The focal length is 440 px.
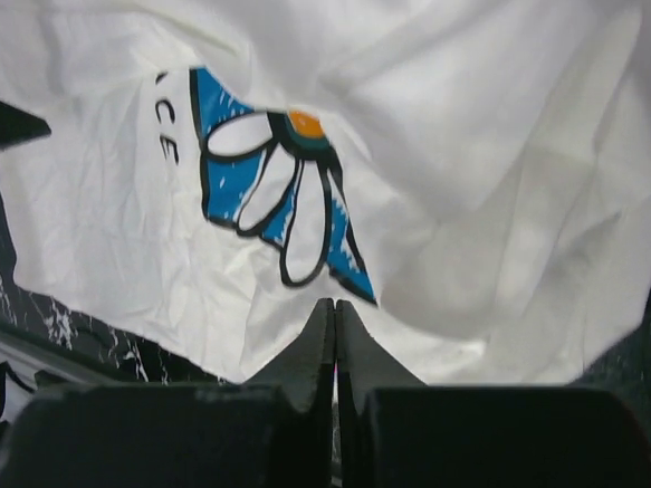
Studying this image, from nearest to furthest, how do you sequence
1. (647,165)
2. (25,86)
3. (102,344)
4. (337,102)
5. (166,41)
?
(647,165) → (337,102) → (166,41) → (25,86) → (102,344)

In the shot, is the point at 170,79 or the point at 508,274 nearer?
the point at 508,274

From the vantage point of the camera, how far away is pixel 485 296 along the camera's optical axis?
0.232 meters

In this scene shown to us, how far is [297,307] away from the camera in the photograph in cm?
31.1

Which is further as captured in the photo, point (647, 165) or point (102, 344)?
point (102, 344)

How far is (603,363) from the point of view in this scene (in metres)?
0.229

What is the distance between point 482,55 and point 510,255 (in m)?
0.104

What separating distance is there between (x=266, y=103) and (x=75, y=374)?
47.3 cm

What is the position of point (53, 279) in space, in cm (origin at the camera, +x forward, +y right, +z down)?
(50.2, -30.9, 4.1)

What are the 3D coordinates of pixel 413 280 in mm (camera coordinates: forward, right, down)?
(233, 47, 20)

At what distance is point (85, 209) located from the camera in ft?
1.416

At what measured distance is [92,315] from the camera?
0.480 metres

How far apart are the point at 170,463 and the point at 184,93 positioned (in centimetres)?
33.1

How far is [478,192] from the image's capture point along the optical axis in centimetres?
22.3

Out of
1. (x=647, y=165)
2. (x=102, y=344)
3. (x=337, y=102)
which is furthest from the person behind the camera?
(x=102, y=344)

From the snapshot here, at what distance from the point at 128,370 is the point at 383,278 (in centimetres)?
37.4

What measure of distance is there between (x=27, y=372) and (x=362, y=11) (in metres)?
0.662

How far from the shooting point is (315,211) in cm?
29.1

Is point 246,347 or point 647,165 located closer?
point 647,165

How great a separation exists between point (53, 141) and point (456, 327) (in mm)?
411

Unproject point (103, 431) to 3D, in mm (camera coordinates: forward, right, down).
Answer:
(33, -17, 14)

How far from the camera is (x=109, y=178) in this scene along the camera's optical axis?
0.397 m

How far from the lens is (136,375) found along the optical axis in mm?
478
